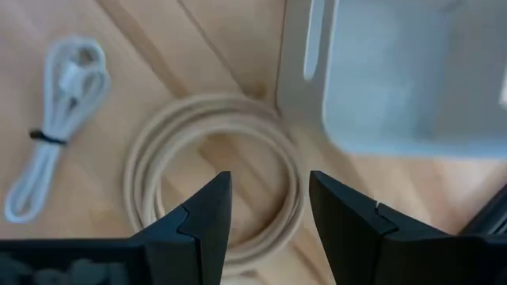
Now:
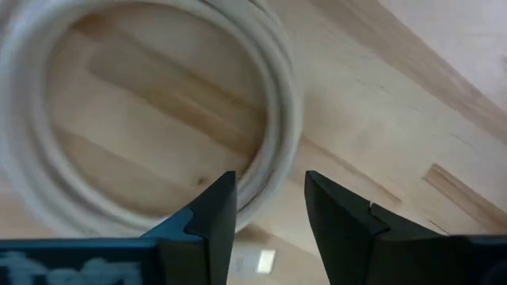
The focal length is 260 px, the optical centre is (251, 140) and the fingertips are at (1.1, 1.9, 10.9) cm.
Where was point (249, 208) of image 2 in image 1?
[256, 258]
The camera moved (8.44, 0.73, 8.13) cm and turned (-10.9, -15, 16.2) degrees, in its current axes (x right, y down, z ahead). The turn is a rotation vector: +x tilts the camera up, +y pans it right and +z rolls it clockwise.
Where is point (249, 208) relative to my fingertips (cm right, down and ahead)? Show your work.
In image 1: (256, 258)
Lens distortion: small
Corrected for the turn = (256, 258) rotated by (10.9, 15, -16.2) degrees = (349, 192)
Parallax in x = 349 - 249 = 100 px
Pixels from centre = 349 - 251 = 98 px
Depth = (focal length × move right - pixels from centre × move ahead) / parallax = (260 × 8.44 - 98 × 8.13) / 100 = (2194.4 - 796.74) / 100 = 1397.66 / 100 = 14.0 cm
Right of the camera = (x - centre x) × depth / focal length = (249 - 251) × 14.0 / 260 = -0.1 cm
Down from the camera = (y - centre y) × depth / focal length = (208 - 140) × 14.0 / 260 = 3.7 cm
Offset = (right, down, depth) - fingertips = (-0.1, 3.7, 14.0) - (1.1, 1.9, 10.9) = (-1.2, 1.8, 3.1) cm
Between the fingers? no
